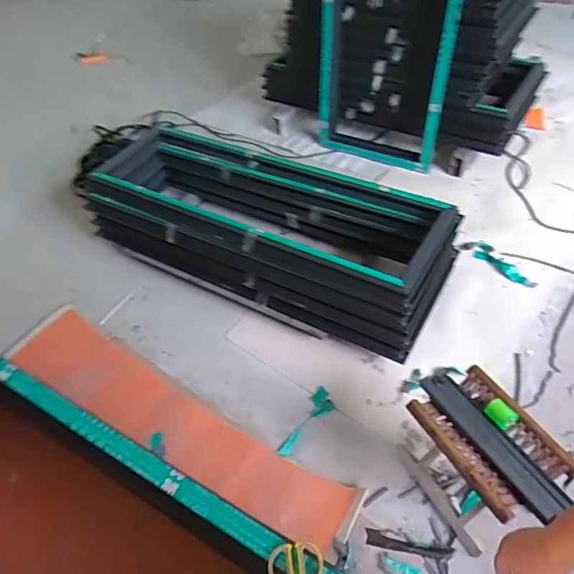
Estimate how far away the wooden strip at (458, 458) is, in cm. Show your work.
Endpoints: (413, 399), (513, 517)
Real size ~ 36.4 cm
Size in the image = sqrt((513 - 413)**2 + (517 - 399)**2) = 155 px
Focal length ~ 470 px
Depth = focal length * real size / size in the image = 470 * 36.4 / 155 = 110.4 cm
